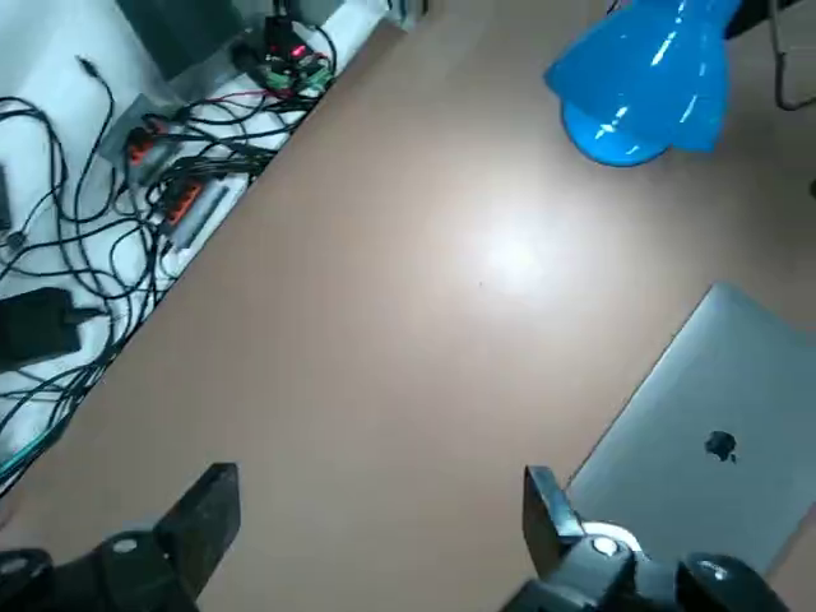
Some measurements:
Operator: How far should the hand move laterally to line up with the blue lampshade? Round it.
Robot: Right by 5 inches
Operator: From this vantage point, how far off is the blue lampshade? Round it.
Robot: Around 11 inches
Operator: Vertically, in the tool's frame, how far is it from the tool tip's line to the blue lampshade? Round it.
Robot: Up by 6 inches
